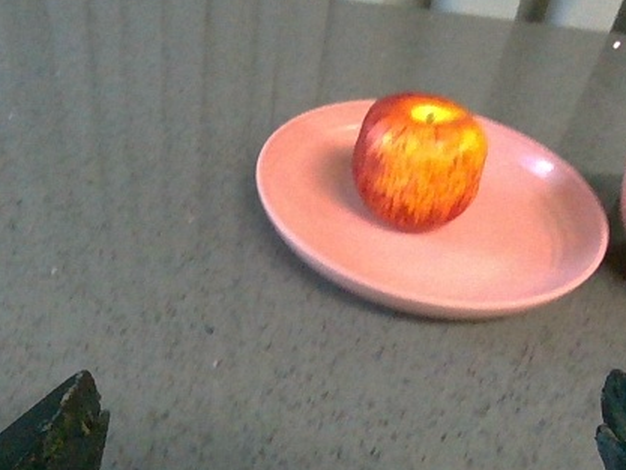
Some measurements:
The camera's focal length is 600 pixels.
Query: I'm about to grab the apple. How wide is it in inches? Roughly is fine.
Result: 3
